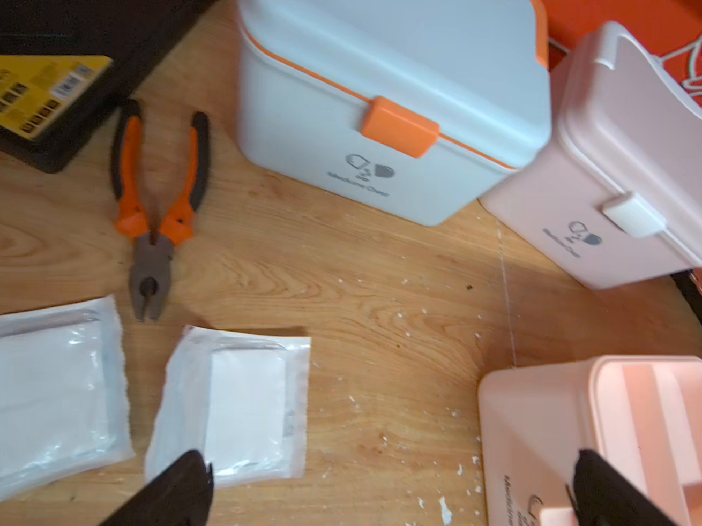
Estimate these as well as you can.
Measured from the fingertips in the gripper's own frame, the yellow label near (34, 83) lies 24.0 centimeters to the left, 8.0 centimeters up and 20.3 centimeters forward.
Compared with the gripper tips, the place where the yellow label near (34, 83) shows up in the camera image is higher.
